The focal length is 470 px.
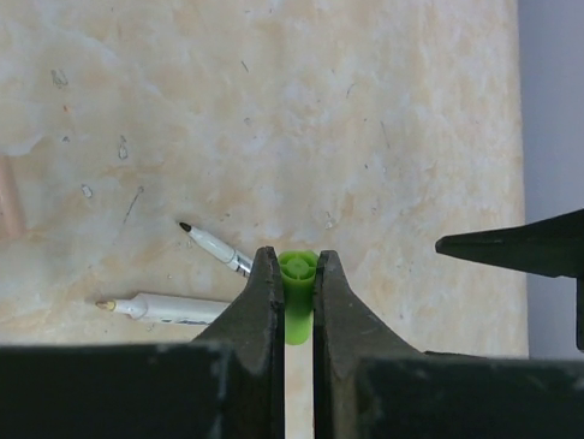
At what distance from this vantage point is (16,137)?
17.9 centimetres

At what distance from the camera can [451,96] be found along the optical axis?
474 mm

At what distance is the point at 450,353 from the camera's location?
473 mm

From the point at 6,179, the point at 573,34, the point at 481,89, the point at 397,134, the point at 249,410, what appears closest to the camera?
the point at 249,410

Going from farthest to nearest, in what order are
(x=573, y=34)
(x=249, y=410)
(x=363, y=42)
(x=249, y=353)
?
(x=573, y=34) → (x=363, y=42) → (x=249, y=353) → (x=249, y=410)

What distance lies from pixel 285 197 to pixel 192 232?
0.075m

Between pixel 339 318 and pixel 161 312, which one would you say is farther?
pixel 161 312

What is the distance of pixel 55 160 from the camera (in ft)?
0.625

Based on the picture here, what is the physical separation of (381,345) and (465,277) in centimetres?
45.9

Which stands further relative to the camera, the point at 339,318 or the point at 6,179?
the point at 6,179

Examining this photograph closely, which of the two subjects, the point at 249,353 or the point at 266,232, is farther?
the point at 266,232

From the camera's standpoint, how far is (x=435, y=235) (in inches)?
17.57

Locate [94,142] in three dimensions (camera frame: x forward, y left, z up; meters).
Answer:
(0.202, 0.085, 0.033)

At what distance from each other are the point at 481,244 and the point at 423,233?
206 millimetres

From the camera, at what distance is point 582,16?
631mm

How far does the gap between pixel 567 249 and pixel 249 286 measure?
0.554ft

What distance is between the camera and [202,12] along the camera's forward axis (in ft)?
0.796

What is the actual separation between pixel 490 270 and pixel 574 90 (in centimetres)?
30.3

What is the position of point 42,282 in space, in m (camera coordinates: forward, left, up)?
(0.188, 0.099, -0.025)

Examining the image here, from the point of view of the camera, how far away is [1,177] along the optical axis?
16.9cm

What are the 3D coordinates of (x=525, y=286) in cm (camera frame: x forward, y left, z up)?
(66.4, -33.3, -9.6)

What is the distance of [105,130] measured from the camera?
0.673 ft

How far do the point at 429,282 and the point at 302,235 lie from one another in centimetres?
18.7
